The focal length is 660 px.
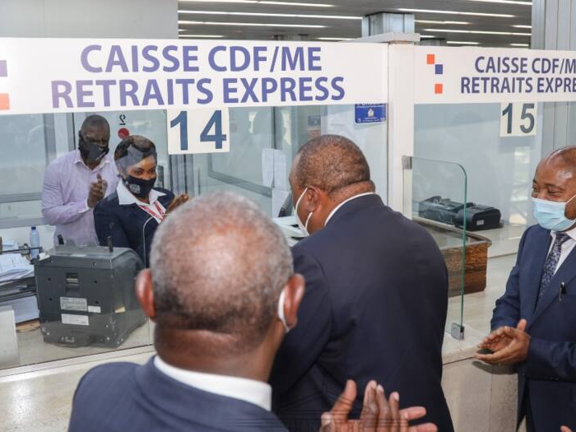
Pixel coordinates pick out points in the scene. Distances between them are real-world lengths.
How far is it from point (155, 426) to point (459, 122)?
3123mm

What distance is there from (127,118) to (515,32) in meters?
13.1

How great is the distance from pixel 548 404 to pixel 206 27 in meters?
10.8

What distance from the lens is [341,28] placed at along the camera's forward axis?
13273 millimetres

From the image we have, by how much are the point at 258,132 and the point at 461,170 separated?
87 cm

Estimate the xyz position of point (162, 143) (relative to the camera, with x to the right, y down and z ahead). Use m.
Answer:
(-0.45, -0.26, 2.44)

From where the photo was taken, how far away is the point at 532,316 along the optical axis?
195 cm

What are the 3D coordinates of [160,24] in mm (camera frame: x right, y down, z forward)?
(-1094, -1644, 5760)

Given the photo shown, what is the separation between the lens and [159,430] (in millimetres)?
824

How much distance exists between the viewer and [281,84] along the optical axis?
2.37m

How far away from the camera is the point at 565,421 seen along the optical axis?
1.93 m

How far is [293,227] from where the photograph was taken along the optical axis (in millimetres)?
2849

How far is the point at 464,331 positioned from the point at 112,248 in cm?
128

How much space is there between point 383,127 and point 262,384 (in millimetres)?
1895

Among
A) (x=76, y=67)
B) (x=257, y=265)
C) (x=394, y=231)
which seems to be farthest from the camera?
(x=76, y=67)

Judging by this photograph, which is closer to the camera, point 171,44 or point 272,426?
point 272,426

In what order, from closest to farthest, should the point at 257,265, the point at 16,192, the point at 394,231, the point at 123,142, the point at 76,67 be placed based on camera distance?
1. the point at 257,265
2. the point at 394,231
3. the point at 76,67
4. the point at 123,142
5. the point at 16,192

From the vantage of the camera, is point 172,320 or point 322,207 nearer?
point 172,320

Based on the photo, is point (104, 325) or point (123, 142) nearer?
point (104, 325)

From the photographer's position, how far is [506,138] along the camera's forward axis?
148 inches

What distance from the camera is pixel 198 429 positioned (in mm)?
801

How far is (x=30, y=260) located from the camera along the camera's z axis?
96.1 inches

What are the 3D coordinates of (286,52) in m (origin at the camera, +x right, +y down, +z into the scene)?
(0.00, -0.58, 2.36)
